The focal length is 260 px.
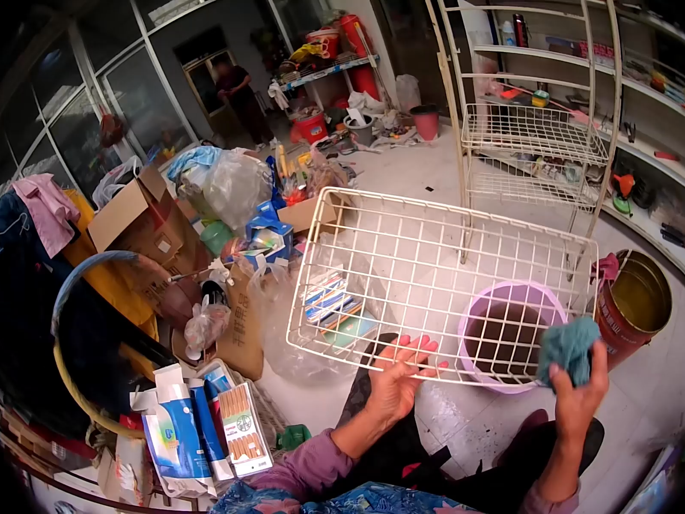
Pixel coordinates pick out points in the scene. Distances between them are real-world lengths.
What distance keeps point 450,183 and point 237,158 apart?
4.053 ft

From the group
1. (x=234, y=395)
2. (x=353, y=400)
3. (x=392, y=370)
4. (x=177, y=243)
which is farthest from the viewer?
(x=177, y=243)

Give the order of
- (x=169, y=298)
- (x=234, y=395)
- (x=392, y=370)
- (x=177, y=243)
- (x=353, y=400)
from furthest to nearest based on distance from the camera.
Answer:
(x=177, y=243) > (x=169, y=298) > (x=234, y=395) > (x=353, y=400) > (x=392, y=370)

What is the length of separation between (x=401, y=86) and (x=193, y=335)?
7.971ft

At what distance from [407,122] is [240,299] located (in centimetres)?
202.8

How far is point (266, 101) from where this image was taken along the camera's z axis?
4.654m

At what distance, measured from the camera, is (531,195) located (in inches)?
28.39

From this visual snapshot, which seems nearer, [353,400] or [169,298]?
[353,400]

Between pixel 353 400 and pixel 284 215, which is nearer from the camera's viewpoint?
pixel 353 400

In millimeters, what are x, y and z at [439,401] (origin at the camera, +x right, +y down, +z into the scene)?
(316, 482, 732)

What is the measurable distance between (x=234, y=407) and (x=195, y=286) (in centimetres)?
60.1

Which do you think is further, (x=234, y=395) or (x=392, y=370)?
(x=234, y=395)

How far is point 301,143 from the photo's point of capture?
2.701 m

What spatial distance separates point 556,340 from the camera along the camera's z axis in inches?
8.95

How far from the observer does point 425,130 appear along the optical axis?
6.245 feet

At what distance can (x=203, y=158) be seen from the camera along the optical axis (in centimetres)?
144.3

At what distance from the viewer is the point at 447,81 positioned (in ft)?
1.799

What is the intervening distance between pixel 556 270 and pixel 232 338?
42.04 inches

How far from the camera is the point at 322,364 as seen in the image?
827 mm

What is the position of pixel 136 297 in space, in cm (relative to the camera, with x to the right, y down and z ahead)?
(-122.2, 25.1, 118.9)

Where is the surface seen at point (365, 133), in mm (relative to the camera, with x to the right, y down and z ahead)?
(192, -1043, 2049)

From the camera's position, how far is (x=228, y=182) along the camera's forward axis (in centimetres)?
125.0

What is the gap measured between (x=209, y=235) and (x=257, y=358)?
0.979 m
